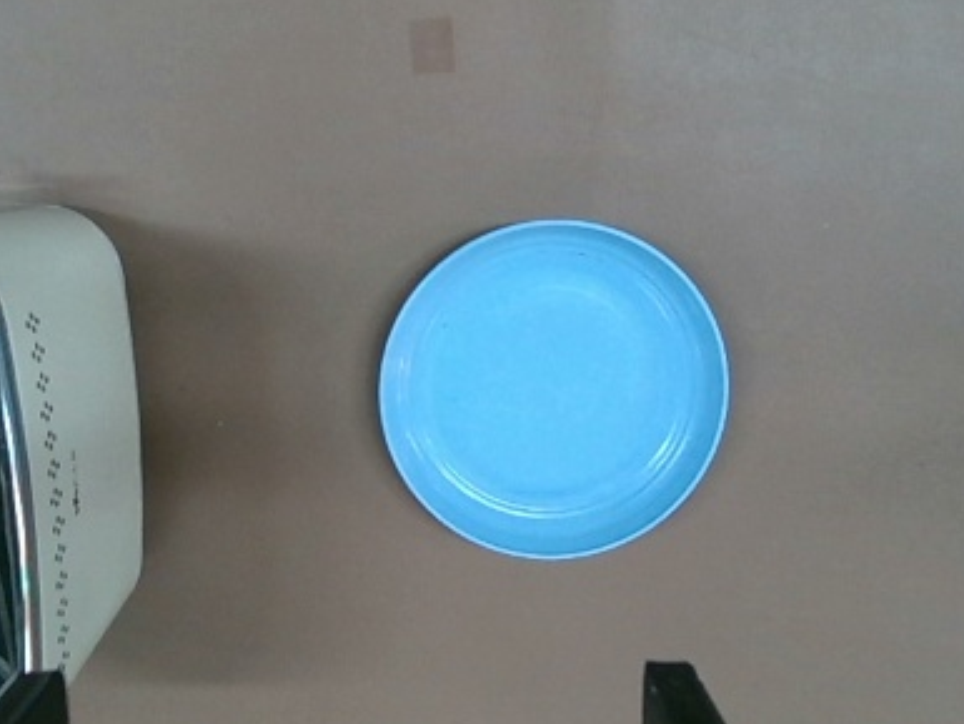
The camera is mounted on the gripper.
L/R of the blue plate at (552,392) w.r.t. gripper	right
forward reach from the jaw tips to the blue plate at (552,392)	40 cm
